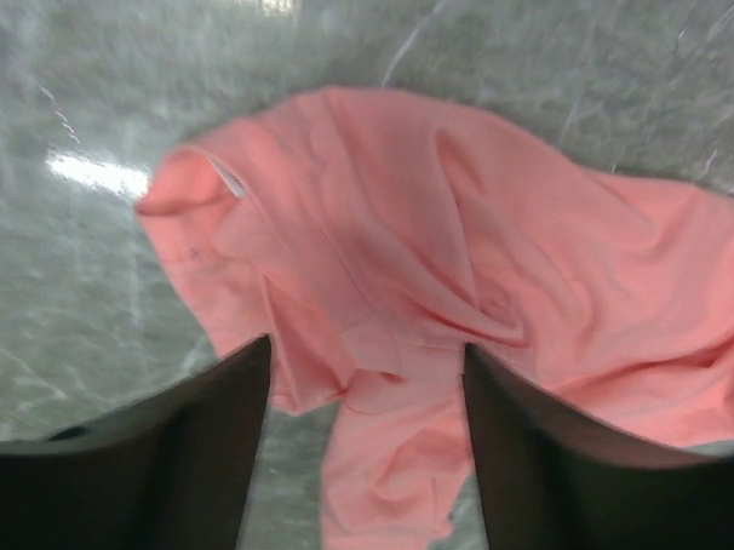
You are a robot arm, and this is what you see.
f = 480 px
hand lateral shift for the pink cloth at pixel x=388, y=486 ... right by 0.7 cm
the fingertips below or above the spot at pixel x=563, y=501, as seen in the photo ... above
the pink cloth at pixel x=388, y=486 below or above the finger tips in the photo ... below
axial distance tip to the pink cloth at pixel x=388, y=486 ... 1.1 cm
